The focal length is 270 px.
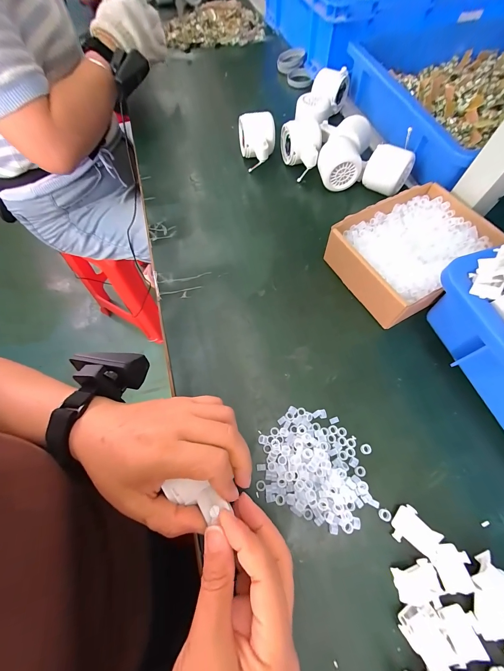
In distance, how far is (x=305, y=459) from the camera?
24.7 cm

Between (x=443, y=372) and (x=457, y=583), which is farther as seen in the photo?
(x=443, y=372)

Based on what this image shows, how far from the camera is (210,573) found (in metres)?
0.168

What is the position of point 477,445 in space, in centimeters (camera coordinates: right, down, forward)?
(22.4, 10.9, 26.4)

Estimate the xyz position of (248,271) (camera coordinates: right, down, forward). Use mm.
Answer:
(-4, -87, 362)

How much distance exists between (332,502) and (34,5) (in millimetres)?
798

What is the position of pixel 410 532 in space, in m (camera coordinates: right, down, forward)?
(0.136, 0.169, 0.227)

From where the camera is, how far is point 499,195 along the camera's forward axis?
326 mm

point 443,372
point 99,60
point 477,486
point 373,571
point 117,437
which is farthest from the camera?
point 99,60

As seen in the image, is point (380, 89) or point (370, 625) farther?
point (380, 89)

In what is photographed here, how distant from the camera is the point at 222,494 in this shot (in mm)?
192

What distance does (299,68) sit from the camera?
59.6 cm

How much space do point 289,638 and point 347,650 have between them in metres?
0.094

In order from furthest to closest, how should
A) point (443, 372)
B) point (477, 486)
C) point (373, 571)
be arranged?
point (443, 372), point (477, 486), point (373, 571)

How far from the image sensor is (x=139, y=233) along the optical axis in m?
0.618

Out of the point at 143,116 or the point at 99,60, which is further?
the point at 143,116

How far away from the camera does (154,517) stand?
0.189m

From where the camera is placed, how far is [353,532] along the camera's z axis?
23.3cm

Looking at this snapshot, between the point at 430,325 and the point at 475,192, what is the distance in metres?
0.174

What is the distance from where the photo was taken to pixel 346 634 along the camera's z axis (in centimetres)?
20.6

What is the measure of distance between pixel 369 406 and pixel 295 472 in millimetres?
105

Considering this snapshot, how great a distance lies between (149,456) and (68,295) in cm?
151.2

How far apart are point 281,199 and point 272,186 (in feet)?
0.099
